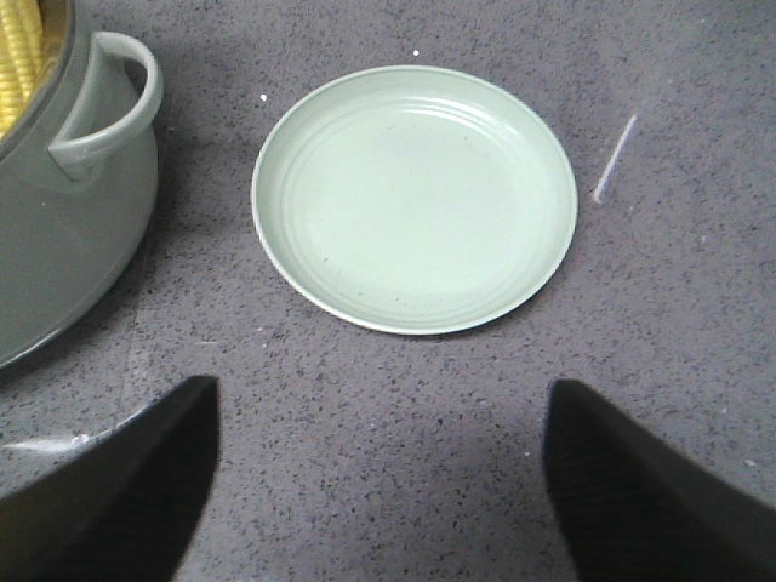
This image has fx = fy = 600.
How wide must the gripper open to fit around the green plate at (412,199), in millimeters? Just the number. 199
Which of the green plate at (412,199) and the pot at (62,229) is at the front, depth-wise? pot
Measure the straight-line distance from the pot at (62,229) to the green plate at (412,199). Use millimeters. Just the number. 202
